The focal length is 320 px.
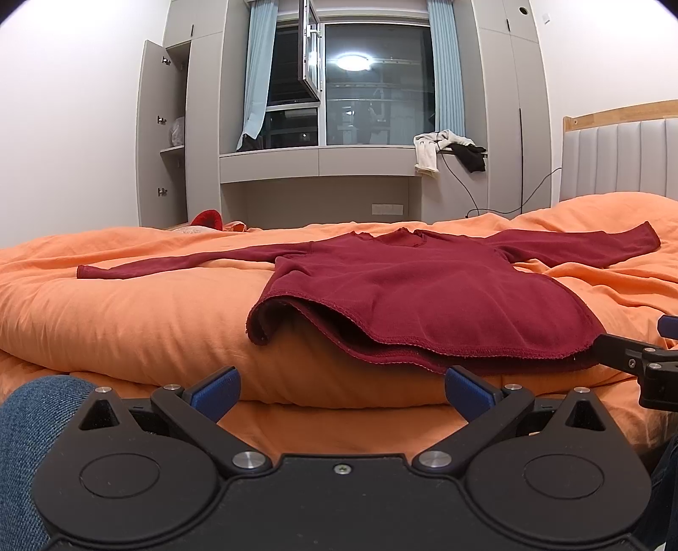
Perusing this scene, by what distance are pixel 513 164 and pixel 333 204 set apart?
1.494m

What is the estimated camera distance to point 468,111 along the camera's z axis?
2127mm

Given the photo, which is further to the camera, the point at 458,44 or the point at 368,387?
the point at 458,44

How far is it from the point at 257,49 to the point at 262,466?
9.865 feet

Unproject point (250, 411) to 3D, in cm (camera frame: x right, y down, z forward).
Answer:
(-8.9, 11.2, 27.9)

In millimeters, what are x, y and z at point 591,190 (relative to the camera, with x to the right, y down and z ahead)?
(1273, -528, 1194)

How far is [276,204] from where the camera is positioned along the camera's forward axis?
8.607ft

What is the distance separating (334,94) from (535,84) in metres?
1.782

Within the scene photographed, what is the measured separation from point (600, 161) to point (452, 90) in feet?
5.072

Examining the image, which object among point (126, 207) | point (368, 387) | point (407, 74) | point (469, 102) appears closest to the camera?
point (368, 387)

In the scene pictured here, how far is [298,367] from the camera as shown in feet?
0.851

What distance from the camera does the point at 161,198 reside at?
2.129m

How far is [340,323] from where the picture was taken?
0.251 m

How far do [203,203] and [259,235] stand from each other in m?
1.617

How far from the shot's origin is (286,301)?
0.233 m

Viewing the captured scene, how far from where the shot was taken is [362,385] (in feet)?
0.858

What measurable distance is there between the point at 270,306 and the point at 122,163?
2.200 metres

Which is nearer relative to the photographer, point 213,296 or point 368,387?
point 368,387

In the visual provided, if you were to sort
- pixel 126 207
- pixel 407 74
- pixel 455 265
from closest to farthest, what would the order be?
pixel 455 265 → pixel 126 207 → pixel 407 74

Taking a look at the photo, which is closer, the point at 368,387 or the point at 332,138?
the point at 368,387

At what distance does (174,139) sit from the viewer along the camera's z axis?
2067 mm

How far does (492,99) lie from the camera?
177.7 cm

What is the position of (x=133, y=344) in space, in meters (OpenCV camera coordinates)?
(-0.205, 0.050, 0.258)
